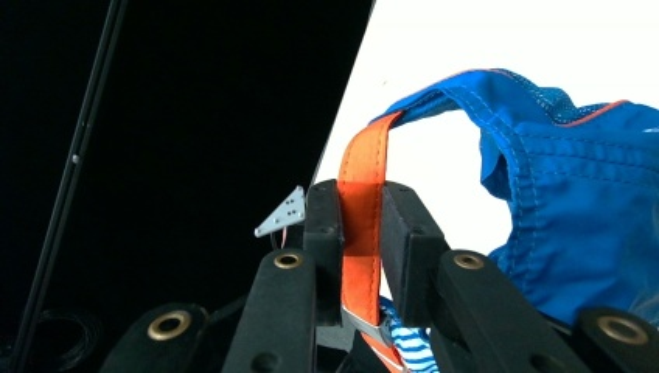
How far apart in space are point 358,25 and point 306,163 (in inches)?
25.40

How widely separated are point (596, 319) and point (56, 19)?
1238 mm

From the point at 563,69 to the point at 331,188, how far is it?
0.395 metres

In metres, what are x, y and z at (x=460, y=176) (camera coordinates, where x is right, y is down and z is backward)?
(0.176, -0.013, -0.451)

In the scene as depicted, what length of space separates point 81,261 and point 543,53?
1.303 metres

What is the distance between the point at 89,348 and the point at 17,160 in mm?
675

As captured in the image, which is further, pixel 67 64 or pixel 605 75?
pixel 67 64

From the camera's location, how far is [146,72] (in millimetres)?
1052

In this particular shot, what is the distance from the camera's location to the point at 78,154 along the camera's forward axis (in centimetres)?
98.3

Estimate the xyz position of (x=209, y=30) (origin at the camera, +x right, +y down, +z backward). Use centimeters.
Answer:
(-40.2, -52.3, -112.8)

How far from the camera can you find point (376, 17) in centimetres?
66.6

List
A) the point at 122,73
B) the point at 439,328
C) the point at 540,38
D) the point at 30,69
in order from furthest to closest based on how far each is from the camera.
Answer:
the point at 122,73 → the point at 30,69 → the point at 540,38 → the point at 439,328

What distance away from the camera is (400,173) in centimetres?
53.6

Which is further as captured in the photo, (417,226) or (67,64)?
(67,64)

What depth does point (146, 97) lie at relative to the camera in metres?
1.067

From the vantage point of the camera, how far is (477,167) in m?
0.432

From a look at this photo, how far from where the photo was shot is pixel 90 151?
3.321ft

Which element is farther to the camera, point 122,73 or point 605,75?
point 122,73

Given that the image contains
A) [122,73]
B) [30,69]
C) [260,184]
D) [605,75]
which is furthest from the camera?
[260,184]

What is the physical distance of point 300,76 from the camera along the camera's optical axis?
136.7 centimetres

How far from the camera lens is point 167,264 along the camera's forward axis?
1.236m

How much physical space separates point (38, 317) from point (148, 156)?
583 mm

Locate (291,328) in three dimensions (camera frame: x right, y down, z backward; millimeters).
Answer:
(-6, 23, -54)
